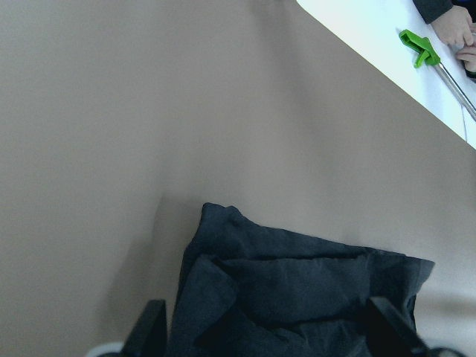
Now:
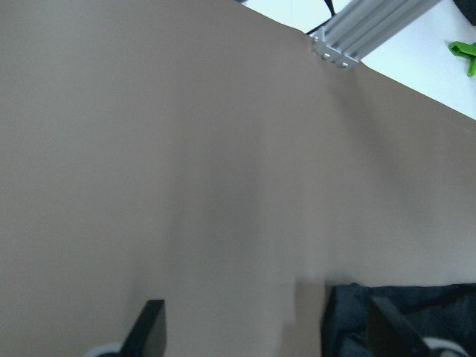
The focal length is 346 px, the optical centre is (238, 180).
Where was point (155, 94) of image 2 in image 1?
out of view
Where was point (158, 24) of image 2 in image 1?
out of view
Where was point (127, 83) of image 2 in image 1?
out of view
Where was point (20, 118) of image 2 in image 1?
out of view
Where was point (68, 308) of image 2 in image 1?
out of view
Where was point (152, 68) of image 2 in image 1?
out of view
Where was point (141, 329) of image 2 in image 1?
on the gripper
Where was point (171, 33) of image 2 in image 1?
out of view
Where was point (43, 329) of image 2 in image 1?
out of view
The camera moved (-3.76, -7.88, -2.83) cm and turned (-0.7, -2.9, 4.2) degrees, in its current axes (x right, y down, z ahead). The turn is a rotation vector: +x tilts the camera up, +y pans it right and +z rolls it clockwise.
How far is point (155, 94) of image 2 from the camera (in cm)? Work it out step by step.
Same point in image 1: out of view, so can't triangulate
Depth: about 33.3 cm
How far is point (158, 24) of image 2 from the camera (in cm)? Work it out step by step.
Same point in image 1: out of view, so can't triangulate
Depth: about 35.6 cm
